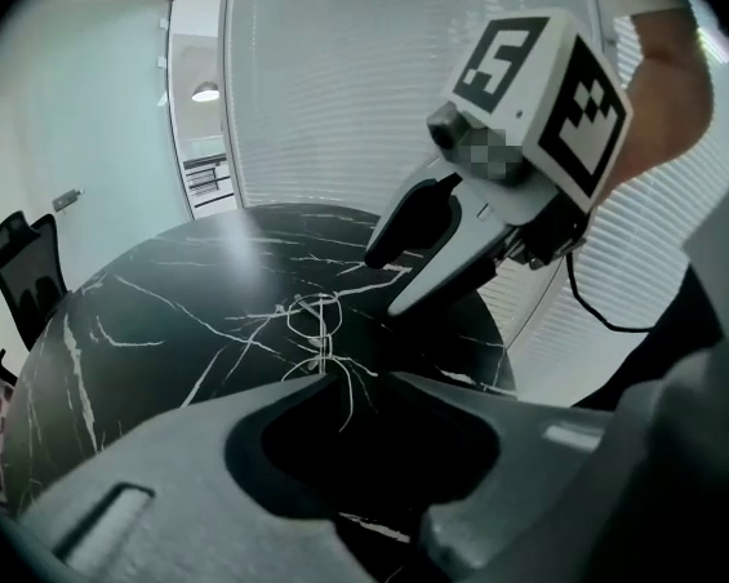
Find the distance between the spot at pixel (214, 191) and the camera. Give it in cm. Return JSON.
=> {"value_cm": 167.3}
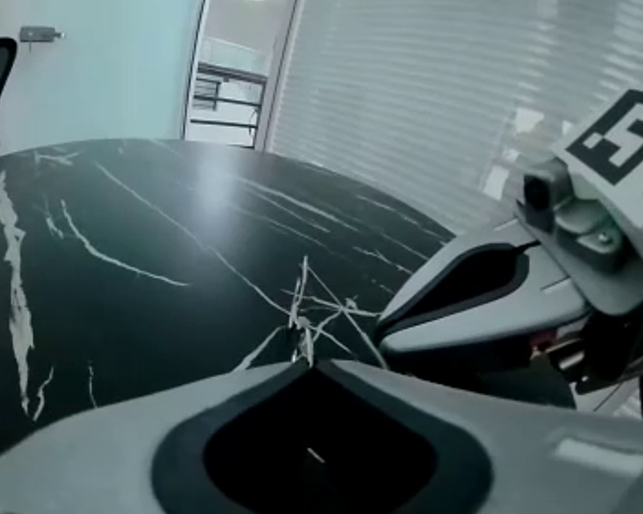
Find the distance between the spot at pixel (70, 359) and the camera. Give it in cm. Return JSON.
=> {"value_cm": 12.0}
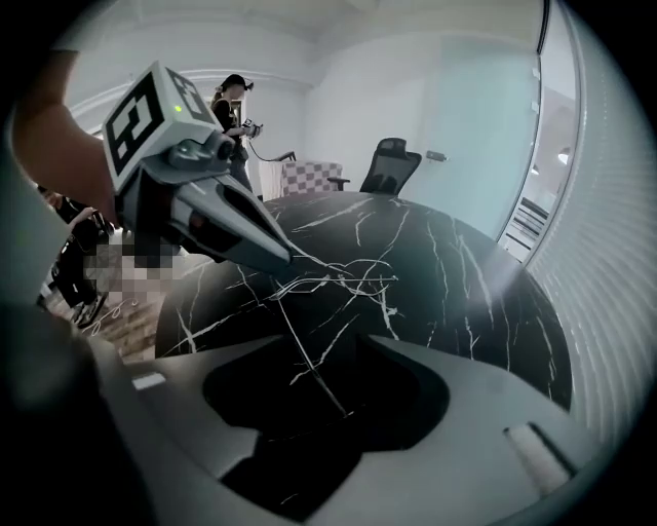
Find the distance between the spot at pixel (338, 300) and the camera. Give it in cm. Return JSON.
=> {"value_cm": 16.7}
